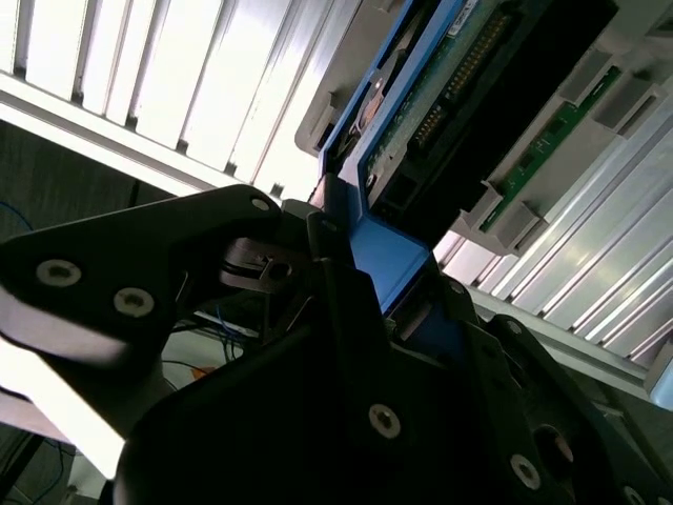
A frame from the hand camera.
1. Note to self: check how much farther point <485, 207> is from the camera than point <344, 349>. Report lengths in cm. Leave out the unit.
23.9
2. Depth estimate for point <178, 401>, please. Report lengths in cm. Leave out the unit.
6.0
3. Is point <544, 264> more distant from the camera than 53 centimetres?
No
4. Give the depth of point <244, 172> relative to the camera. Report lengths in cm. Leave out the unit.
33.0
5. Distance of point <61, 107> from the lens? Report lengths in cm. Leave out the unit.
30.5
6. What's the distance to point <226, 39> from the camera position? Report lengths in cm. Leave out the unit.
28.0
